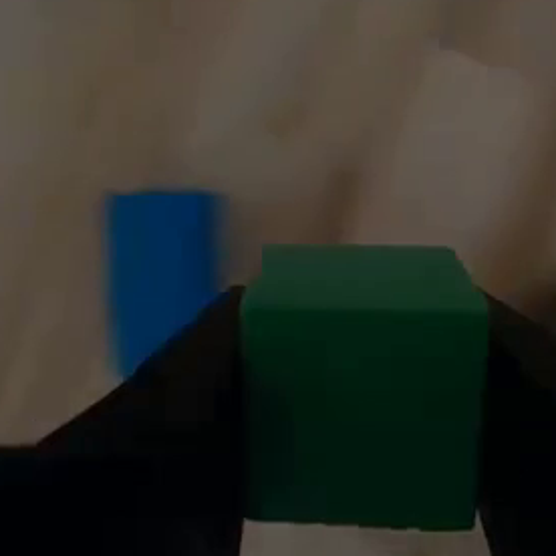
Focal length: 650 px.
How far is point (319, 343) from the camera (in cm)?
7.8
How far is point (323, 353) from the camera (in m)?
0.079
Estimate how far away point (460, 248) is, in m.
0.229
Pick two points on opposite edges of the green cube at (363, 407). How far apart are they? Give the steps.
Actual size ≈ 3.9 cm
Edge pixels: (363, 246), (363, 526)
Size in pixels = 526 - 246 = 280 px
